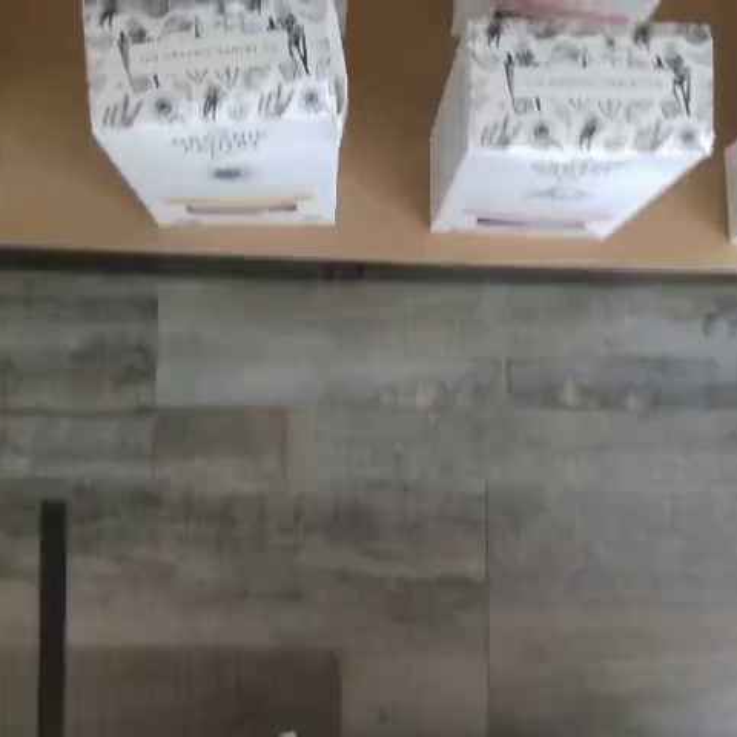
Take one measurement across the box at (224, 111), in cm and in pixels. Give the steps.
Physical span ≈ 12.2 cm
Opposite edges: (90, 113), (345, 111)
Span in the image = √((345 - 90)² + (113 - 111)²) = 255 px
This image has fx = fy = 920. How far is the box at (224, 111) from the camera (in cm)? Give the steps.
Depth = focal length × physical span / span in the image = 920 × 12.2 / 255 = 44.0 cm
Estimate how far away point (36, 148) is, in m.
0.628
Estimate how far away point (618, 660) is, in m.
0.677
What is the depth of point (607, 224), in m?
0.593
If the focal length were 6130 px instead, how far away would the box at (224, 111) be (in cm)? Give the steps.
Depth = focal length × physical span / span in the image = 6130 × 12.2 / 255 = 293.3 cm
